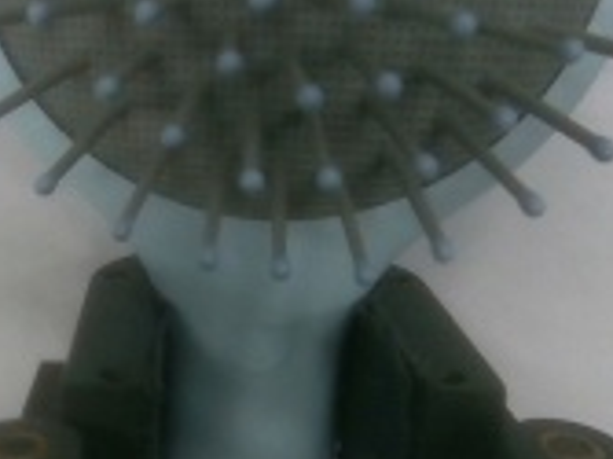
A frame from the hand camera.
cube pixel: no cube in view
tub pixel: not in the image
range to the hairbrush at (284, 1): 71 millimeters
